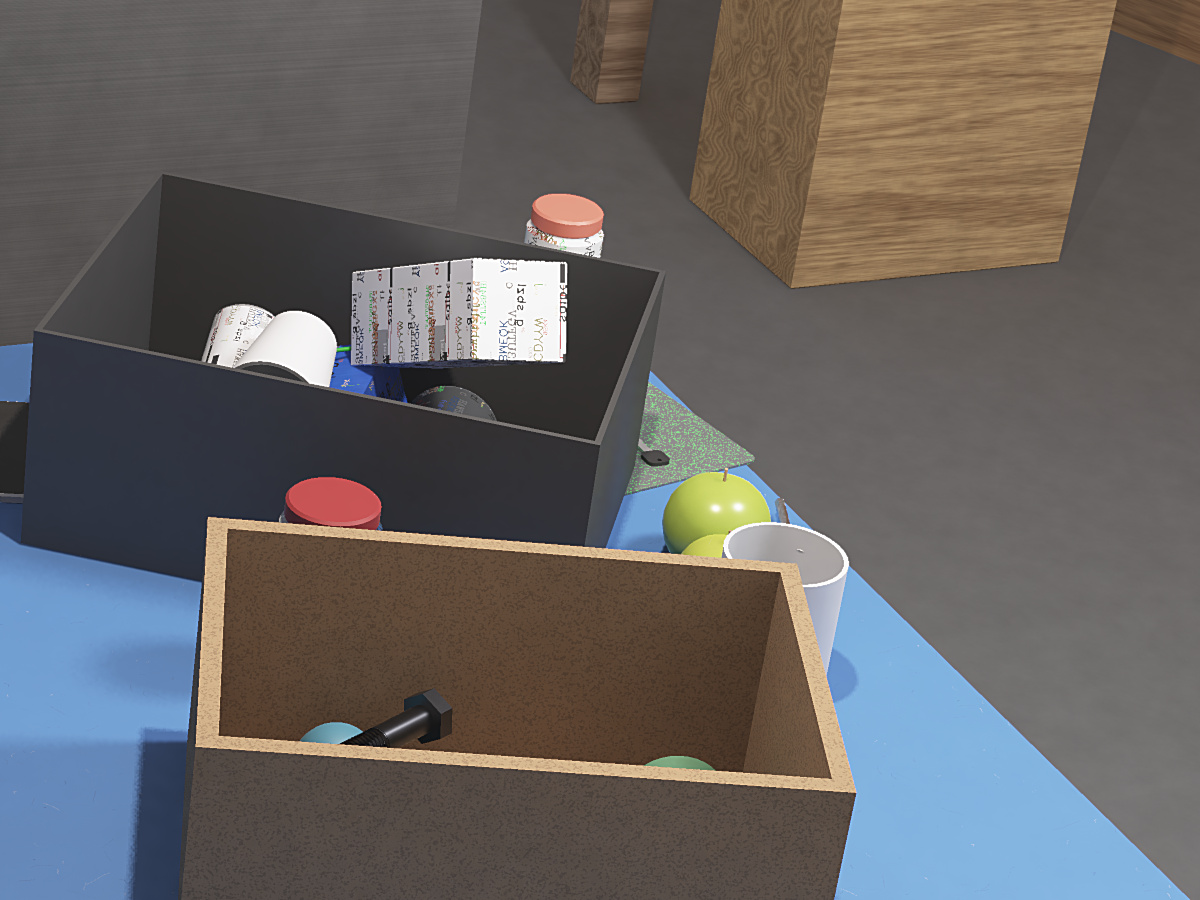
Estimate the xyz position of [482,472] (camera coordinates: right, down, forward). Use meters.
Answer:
(-0.081, 0.015, 2.231)

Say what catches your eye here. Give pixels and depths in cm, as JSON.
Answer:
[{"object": "box", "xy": [460, 314], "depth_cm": 227.8}]

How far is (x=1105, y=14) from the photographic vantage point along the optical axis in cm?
456.0

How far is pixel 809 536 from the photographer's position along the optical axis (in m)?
2.282

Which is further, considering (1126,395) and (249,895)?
(1126,395)

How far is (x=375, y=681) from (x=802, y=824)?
351 mm

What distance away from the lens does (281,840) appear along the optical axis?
1.861 meters

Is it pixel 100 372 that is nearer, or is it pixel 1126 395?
pixel 100 372

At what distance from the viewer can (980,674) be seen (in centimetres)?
369.0

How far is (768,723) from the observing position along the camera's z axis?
208.9cm

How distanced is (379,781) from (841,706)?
0.525m

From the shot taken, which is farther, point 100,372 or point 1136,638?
point 1136,638

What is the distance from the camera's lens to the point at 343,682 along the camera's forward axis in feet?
6.906

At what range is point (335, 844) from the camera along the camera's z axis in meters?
1.865

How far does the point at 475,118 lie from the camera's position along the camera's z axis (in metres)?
4.931

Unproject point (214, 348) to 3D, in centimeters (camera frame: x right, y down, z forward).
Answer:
(-27.7, -7.3, 233.4)

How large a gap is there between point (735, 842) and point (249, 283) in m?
0.816

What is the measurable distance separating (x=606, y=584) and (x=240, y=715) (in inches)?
10.00
